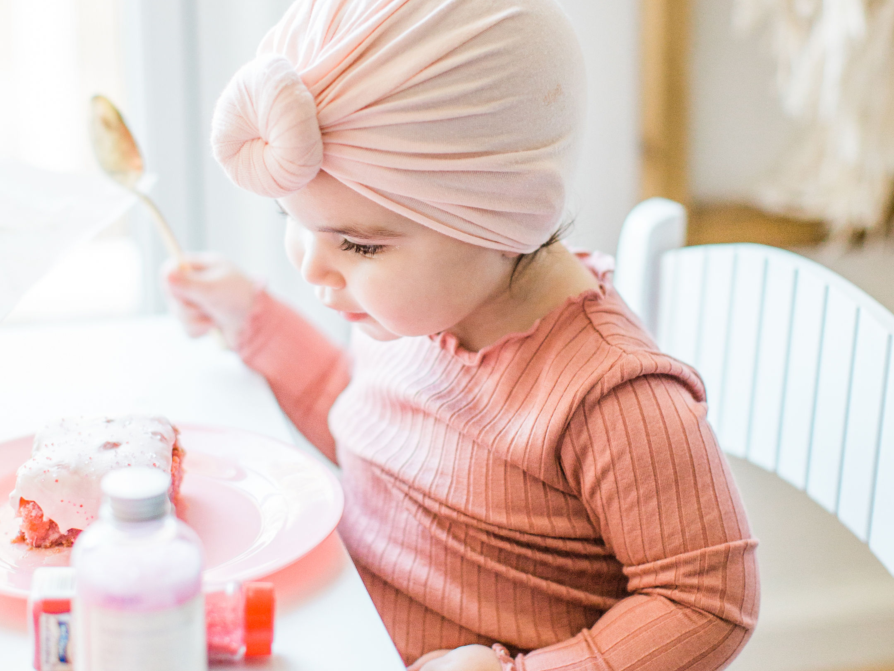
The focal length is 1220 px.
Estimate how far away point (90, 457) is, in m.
0.738
